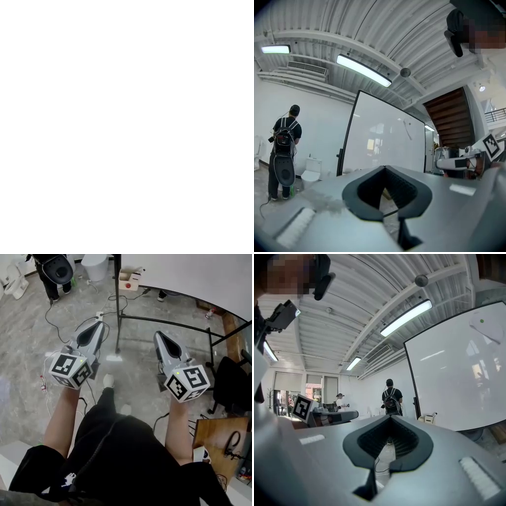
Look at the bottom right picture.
The camera is separated from the point at <331, 404> by 3.5 metres.
Relative to the point at <352, 355>, the point at <331, 402> is further back by 0.8 metres.
The picture puts the point at <434, 338> at a depth of 0.5 metres.
From the viewpoint of this photo, the point at <418, 313> is 0.9 metres away.
By my estimate, the point at <348, 357> is 2.6 metres from the camera.
